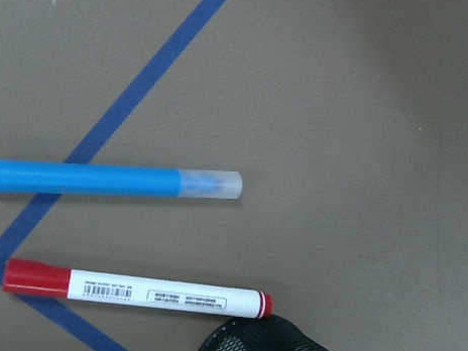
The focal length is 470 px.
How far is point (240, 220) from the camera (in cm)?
27.3
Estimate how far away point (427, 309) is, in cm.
31.4
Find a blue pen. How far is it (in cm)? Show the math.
Pixel: (1, 176)
Edge pixels: (109, 194), (111, 167)
Size in the image = sqrt((111 - 109)**2 + (194 - 167)**2) = 27 px
Physical size ~ 1.4 cm
Depth = focal length * physical size / size in the image = 470 * 1.4 / 27 = 24.4 cm
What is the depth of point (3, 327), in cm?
23.7
